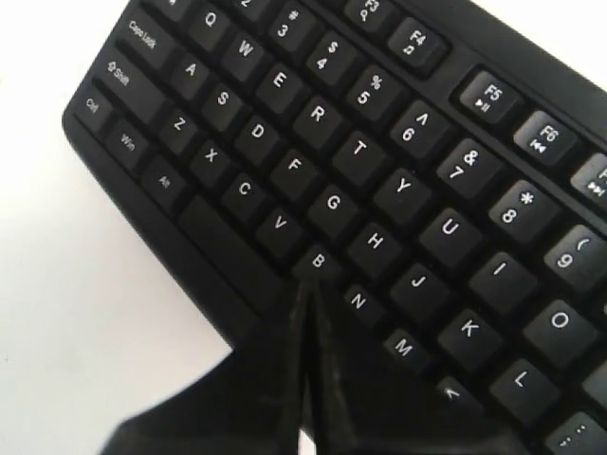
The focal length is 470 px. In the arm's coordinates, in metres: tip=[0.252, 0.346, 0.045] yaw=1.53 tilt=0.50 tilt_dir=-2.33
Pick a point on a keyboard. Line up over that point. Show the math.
Keyboard: pixel (391, 151)
Spot straight below the gripper: (349, 306)
Offset right in the image: about 0.012 m
Offset up in the image: about 0.052 m
Image right, in the arm's axes = (cos(yaw), sin(yaw)) = (cos(1.53), sin(1.53)) = (0.041, 0.999)
Image up, in the arm's axes = (-sin(yaw), cos(yaw)) = (-0.999, 0.041)
Move = offset right * image right + offset up * image up = 0.012 * (0.041, 0.999) + 0.052 * (-0.999, 0.041) = (-0.051, 0.014) m
Target = tip + move = (0.252, 0.346) + (-0.051, 0.014) = (0.201, 0.360) m
Distance to move = sqrt((-0.051)^2 + 0.014^2) = 0.053 m
Already lined up (within 0.02 m)? 0.053 >= 0.02, so no
